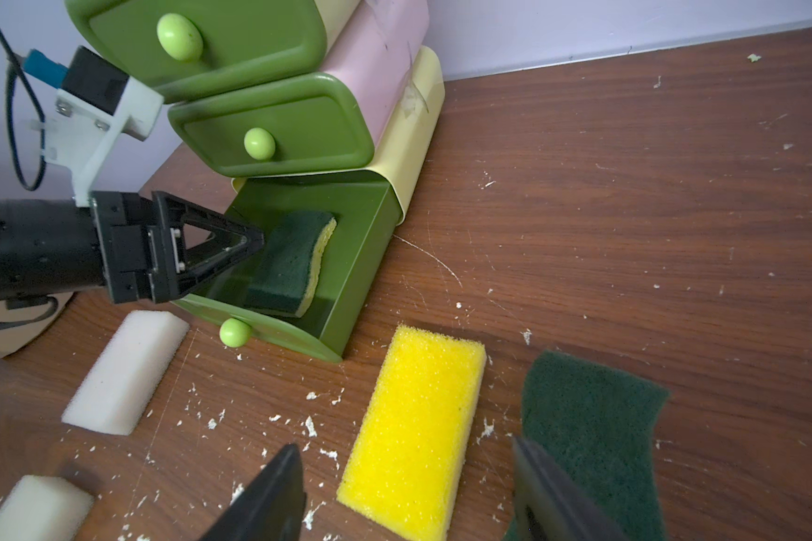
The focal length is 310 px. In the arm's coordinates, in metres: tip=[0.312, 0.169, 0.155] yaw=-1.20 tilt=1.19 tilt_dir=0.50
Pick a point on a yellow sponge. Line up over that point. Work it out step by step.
Yellow sponge: pixel (418, 433)
Going straight down, the gripper lands at: (462, 516)
Offset right in the image: about -0.021 m
Offset up in the image: about 0.040 m
Image right, in the arm's axes = (cos(yaw), sin(yaw)) = (cos(-1.20), sin(-1.20)) = (0.362, -0.932)
Image up, in the arm's axes = (-sin(yaw), cos(yaw)) = (0.932, 0.362)
Move = offset right * image right + offset up * image up = -0.021 * (0.362, -0.932) + 0.040 * (0.932, 0.362) = (0.030, 0.034) m
New position = tip + move = (0.312, 0.169) + (0.030, 0.034) = (0.342, 0.203) m
Distance to move = sqrt(0.030^2 + 0.034^2) = 0.045 m
Lined up before the move (within 0.02 m)? 0.045 >= 0.02, so no
